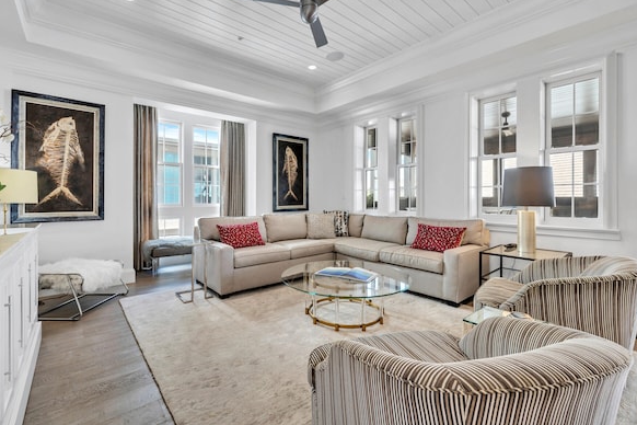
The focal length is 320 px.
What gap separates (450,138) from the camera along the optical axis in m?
4.40

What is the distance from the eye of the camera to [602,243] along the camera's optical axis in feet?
10.6

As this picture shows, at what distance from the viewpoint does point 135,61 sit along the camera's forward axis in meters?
3.76

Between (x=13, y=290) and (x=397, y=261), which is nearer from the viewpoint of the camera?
(x=13, y=290)

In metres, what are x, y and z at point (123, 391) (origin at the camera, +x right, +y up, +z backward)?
(-1.18, -1.08, -1.96)

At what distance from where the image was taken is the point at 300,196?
20.4 feet

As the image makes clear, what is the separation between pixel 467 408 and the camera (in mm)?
660

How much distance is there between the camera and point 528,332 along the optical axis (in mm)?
1217

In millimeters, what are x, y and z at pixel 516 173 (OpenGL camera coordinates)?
(1928, 383, -3165)

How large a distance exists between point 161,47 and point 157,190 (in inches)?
93.0

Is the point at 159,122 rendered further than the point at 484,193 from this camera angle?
Yes

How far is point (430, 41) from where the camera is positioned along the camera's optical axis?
387 centimetres

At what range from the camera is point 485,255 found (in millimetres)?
3873

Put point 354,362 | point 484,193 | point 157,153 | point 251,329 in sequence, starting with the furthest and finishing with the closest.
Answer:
point 157,153
point 484,193
point 251,329
point 354,362

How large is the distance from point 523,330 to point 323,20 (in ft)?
11.2

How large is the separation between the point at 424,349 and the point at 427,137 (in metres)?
3.75

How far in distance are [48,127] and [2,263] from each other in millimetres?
3067

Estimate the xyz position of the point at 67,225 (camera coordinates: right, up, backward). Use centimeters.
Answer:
(-301, -15, -382)

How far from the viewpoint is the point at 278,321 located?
3027 mm

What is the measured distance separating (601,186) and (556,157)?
53cm

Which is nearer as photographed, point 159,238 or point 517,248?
point 517,248

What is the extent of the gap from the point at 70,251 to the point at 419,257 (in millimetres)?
4136

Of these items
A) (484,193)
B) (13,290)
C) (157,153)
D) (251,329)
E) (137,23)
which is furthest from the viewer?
(157,153)
